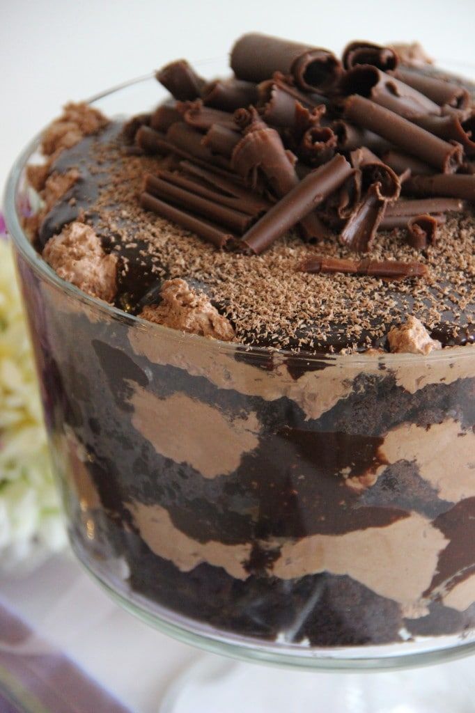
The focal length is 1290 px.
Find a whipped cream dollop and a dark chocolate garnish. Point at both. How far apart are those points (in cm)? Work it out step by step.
Whipped cream dollop: at (188, 312), depth ≈ 47.2 cm
Dark chocolate garnish: at (363, 267), depth ≈ 50.0 cm
Offset in the image plane ≈ 6.9 cm
Depth offset = 50.0 − 47.2 = 2.8 cm
Total distance = √(offset in the image plane² + depth offset²) = √(6.9² + 2.8²) = 7.4 cm
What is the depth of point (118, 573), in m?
0.547
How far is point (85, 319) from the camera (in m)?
0.472
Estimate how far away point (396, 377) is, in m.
0.437
